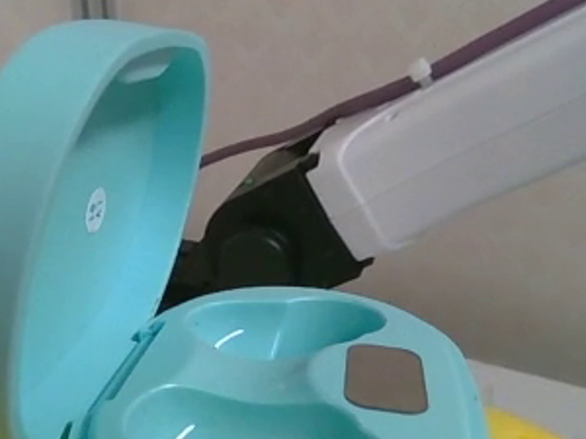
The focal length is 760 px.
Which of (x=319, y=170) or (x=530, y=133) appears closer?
(x=530, y=133)

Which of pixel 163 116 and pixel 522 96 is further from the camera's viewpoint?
pixel 522 96

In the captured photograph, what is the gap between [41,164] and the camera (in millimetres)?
56

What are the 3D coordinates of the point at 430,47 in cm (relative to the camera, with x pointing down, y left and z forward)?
(-15.6, -12.4, 69.3)

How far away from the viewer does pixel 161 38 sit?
7.6 cm

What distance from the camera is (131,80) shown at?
0.081m

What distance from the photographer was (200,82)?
9.5 cm

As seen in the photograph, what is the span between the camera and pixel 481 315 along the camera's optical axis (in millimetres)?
774

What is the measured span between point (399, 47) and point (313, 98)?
4.08 inches

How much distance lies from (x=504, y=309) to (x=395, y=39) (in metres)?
0.285

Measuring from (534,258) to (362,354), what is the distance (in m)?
0.680

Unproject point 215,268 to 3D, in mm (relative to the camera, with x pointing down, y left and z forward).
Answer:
(22, 36, 349)

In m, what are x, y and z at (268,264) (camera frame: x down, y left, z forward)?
(0.020, 0.011, 0.336)

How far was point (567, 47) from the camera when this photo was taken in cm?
28.4

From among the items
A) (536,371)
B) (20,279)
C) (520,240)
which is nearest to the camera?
(20,279)

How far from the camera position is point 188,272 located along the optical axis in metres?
0.373

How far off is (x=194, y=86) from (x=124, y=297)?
2.8cm

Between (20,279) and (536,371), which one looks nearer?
(20,279)

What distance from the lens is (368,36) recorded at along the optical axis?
0.714m

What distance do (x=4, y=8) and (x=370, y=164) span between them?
1.719 feet

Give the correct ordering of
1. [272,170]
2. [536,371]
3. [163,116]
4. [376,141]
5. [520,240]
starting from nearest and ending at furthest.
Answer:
[163,116]
[376,141]
[272,170]
[520,240]
[536,371]

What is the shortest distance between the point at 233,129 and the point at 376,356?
743mm

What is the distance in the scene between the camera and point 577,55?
0.284 meters
